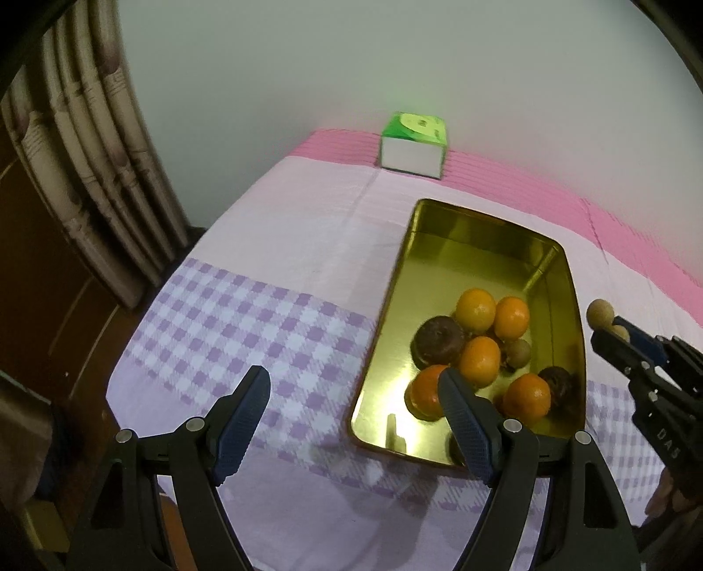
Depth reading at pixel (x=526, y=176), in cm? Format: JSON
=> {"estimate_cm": 39.3}
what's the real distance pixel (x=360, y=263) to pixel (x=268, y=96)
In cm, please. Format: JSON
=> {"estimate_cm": 47.2}
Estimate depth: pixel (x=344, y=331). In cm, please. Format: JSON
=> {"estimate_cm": 22.7}
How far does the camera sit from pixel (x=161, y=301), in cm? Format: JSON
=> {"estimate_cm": 24.4}
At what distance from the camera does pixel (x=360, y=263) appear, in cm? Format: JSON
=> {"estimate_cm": 26.9}
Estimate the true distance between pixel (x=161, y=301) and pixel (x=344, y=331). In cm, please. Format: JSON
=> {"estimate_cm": 20.6}
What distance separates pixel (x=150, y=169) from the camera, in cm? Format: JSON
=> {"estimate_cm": 65.6}
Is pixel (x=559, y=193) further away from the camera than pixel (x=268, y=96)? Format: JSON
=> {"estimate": false}
